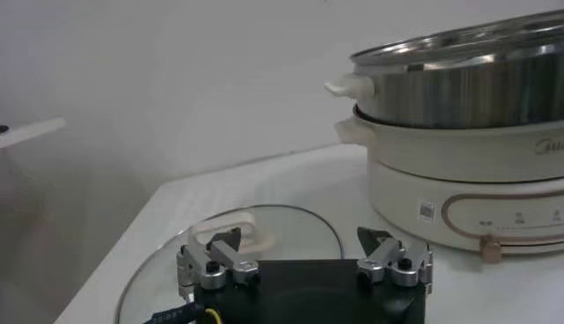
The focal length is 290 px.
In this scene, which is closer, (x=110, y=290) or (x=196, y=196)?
(x=110, y=290)

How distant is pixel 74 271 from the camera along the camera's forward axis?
2.621ft

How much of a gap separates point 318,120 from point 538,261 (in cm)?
49.2

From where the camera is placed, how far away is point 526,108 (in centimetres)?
23.2

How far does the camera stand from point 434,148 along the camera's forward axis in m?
0.284

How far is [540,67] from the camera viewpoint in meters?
0.218

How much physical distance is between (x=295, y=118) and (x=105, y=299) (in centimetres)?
50.3

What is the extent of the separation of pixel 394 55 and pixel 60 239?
0.905 meters

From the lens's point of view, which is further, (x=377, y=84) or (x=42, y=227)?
(x=42, y=227)

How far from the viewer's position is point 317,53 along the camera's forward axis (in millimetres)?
646

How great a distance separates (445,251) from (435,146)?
129 millimetres

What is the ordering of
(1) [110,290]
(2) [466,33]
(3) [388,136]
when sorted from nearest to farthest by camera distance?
(3) [388,136]
(1) [110,290]
(2) [466,33]

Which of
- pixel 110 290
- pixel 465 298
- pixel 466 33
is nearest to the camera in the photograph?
pixel 465 298

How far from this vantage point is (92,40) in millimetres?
603

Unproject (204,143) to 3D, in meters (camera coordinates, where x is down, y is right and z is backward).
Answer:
(-0.051, -0.195, -0.700)

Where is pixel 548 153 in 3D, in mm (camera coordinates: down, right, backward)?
(-10, 227, -247)

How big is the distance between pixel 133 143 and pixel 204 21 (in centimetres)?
32.4

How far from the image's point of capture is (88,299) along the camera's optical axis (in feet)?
1.229

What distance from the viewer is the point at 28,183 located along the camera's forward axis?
0.702 meters

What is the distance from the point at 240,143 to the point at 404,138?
18.34 inches

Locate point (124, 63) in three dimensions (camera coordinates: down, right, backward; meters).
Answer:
(-0.219, -0.348, -0.624)

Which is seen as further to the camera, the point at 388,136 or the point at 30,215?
the point at 30,215

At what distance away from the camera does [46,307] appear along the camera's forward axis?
833 mm
